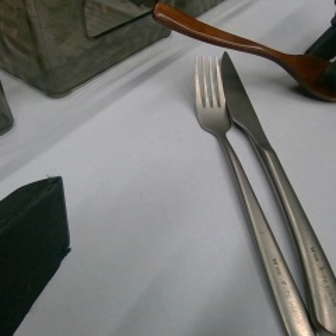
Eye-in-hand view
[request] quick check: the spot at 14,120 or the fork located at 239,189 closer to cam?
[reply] The fork located at 239,189.
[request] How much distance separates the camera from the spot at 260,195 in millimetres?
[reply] About 177 millimetres.
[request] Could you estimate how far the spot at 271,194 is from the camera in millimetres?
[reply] About 177 millimetres.
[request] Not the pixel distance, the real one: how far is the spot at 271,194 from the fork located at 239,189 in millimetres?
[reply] About 19 millimetres.
